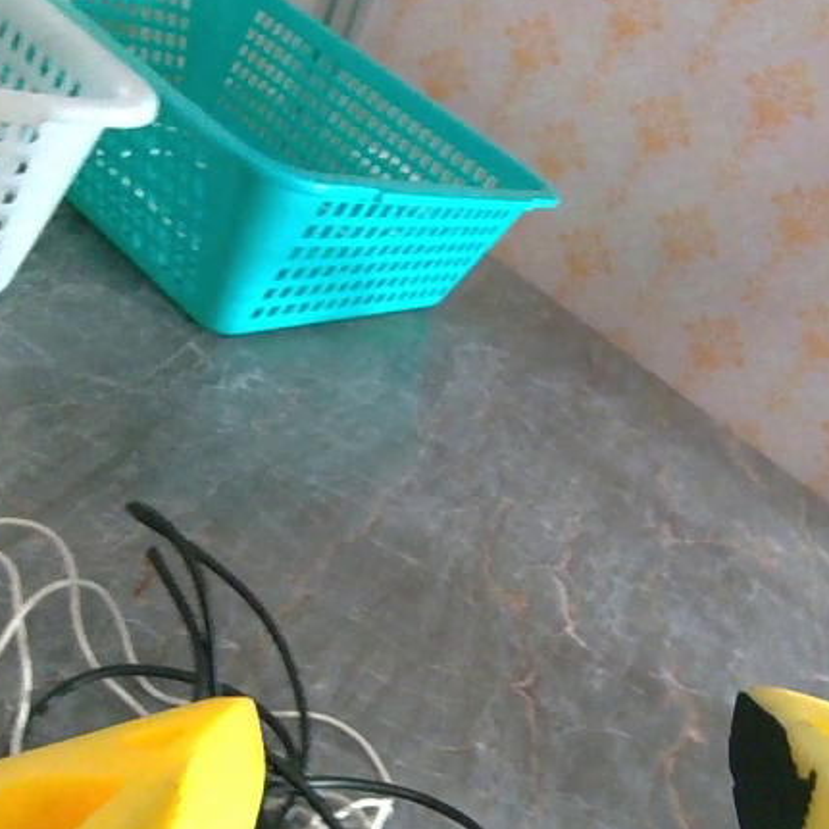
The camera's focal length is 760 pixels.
Operator: For the fingers to point straight at the white basket @ (0,95), how much horizontal and vertical travel is needed? A rough figure will do.
Robot: 15cm to the left and 7cm up
Operator: Say whether the teal basket @ (299,189) is left of the gripper. True or false?
Robot: True
Operator: How far forward along the approach axis does the white basket @ (0,95) sit relative to the gripper's fingertips? A rough figure will do.
Robot: 18cm
Operator: Would a 42cm advance of the TCP along its approach vector fall short of the teal basket @ (299,189)? True or false?
Robot: False
Operator: I want to point straight at the teal basket @ (299,189). In my camera view, up or down?
Robot: Up
